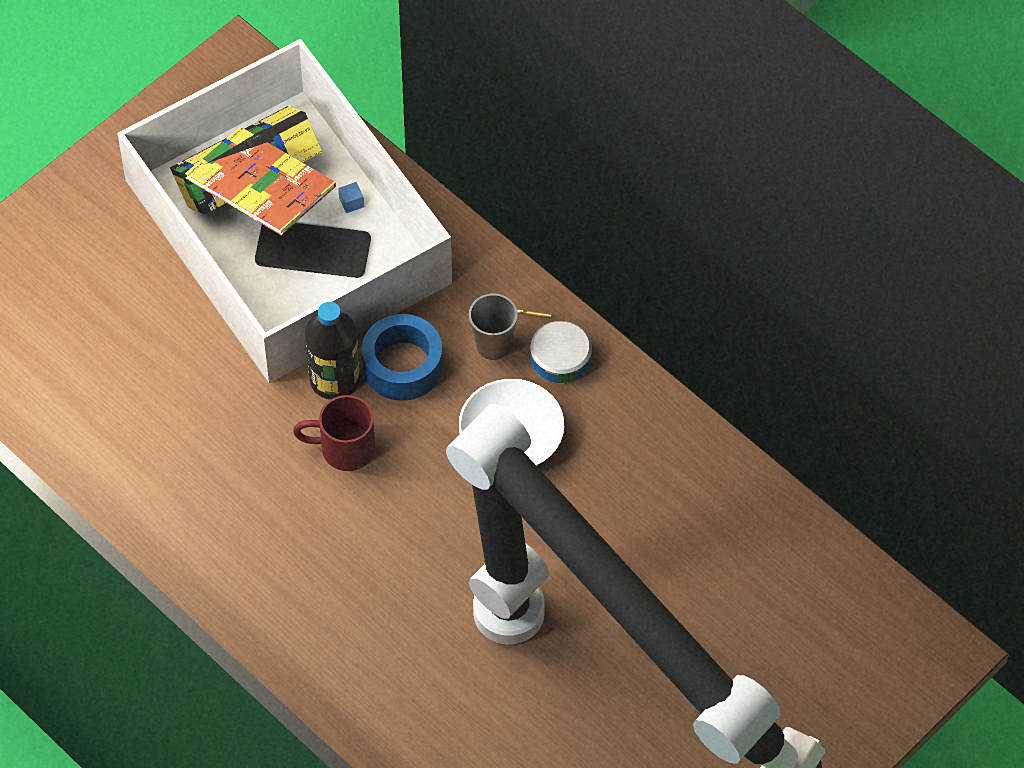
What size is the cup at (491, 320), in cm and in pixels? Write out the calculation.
Physical size ≈ 8.9 cm
Edges: (483, 356), (497, 294)
Apparent size = √((497 - 483)² + (356 - 294)²) = 64 px
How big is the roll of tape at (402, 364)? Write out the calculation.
Physical size ≈ 12.1 cm
Edges: (402, 314), (402, 400)
Apparent size = 400 - 314 = 86 px
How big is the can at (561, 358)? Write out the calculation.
Physical size ≈ 8.8 cm
Edges: (561, 321), (561, 382)
Apparent size = 382 - 321 = 61 px
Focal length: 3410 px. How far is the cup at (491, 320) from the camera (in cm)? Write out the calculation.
Distance = focal length · physical size / apparent size = 3410 · 8.9 / 64 = 474.2 cm
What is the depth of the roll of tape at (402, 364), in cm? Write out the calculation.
Distance = focal length · physical size / apparent size = 3410 · 12.1 / 86 = 479.8 cm
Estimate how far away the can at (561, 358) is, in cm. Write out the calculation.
Distance = focal length · physical size / apparent size = 3410 · 8.8 / 61 = 491.9 cm
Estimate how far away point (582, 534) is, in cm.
412.3
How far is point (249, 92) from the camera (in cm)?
488.0
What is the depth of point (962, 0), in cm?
608.3
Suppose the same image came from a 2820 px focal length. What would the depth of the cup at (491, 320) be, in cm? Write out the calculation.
Distance = focal length · physical size / apparent size = 2820 · 8.9 / 64 = 392.2 cm
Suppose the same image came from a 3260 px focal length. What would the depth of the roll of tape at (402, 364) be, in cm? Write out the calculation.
Distance = focal length · physical size / apparent size = 3260 · 12.1 / 86 = 458.7 cm
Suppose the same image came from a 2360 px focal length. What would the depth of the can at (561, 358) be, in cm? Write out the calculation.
Distance = focal length · physical size / apparent size = 2360 · 8.8 / 61 = 340.5 cm
